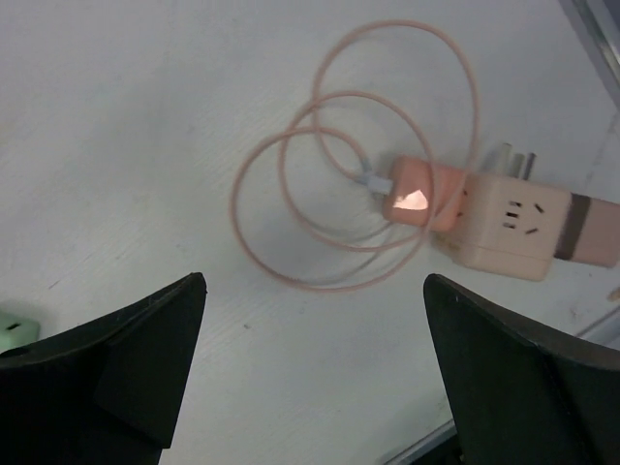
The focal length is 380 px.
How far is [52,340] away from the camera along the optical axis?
0.278 ft

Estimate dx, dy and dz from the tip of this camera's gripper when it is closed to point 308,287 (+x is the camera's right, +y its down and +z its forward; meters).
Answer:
(-0.005, 0.018, 0.129)

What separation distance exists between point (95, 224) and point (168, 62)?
0.399 ft

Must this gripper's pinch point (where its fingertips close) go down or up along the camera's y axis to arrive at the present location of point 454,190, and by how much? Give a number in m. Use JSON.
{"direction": "up", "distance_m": 0.048}

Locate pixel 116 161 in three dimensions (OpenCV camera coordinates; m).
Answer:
(-0.137, -0.053, 0.258)

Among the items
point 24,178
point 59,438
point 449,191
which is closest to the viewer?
point 59,438

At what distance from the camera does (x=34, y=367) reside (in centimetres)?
6.1

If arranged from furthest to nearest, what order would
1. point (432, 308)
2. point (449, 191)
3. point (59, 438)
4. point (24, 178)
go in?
1. point (24, 178)
2. point (449, 191)
3. point (432, 308)
4. point (59, 438)

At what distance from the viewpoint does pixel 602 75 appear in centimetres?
26.0

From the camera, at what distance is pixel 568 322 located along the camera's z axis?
294mm

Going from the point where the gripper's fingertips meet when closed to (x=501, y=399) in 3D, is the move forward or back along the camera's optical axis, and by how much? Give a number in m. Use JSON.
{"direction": "back", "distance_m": 0.062}

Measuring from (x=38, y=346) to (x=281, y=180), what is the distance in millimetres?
197

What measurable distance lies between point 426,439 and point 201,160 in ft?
0.917

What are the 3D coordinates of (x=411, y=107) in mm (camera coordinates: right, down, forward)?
(64, -90, 259)

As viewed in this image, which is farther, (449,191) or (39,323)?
(39,323)

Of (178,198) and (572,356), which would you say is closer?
(572,356)

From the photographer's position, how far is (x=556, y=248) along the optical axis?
228mm

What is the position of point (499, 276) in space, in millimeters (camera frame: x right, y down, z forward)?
(136, 29, 284)

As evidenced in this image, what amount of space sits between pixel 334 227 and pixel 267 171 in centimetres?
6.1

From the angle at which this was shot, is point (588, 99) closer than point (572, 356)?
No

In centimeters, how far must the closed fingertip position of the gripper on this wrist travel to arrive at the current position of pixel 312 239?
12.5

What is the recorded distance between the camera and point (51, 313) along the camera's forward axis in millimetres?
276

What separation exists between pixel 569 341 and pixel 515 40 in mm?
244

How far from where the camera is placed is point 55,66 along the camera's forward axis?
24.5 centimetres

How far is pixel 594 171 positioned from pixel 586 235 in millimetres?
74

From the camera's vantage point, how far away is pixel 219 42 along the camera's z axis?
9.71 inches

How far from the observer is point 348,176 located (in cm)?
26.4
